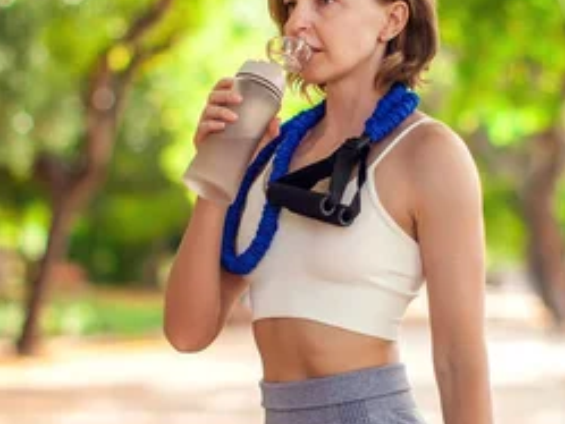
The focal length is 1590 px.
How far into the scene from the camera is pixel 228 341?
141 ft

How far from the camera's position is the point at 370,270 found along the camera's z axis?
2902mm

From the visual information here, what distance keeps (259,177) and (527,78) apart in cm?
1694

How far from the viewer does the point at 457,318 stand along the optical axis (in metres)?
2.87

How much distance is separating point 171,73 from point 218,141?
37445 millimetres

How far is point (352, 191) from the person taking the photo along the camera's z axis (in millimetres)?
2900

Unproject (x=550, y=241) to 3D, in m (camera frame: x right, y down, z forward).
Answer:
(5.35, 0.59, 31.59)

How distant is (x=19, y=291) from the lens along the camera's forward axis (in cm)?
5101

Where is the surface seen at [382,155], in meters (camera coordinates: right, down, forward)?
(0.19, -0.11, 2.96)

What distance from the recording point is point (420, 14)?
3.11 meters

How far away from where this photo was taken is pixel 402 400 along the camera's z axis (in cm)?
297

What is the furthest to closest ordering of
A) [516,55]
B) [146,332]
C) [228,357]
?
[146,332] → [228,357] → [516,55]

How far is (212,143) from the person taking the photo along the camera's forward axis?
9.11 ft

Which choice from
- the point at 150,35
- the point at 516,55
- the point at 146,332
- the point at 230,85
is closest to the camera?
the point at 230,85

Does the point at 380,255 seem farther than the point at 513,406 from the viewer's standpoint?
No

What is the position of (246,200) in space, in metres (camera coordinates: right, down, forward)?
(-0.07, -0.02, 3.15)

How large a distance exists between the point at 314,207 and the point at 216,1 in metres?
26.5

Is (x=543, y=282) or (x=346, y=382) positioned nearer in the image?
(x=346, y=382)

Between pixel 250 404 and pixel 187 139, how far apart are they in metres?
18.6

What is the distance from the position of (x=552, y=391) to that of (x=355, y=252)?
21754mm

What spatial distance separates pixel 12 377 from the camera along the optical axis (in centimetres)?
2654

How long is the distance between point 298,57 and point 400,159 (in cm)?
28

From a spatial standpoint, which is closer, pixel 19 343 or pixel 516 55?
pixel 516 55
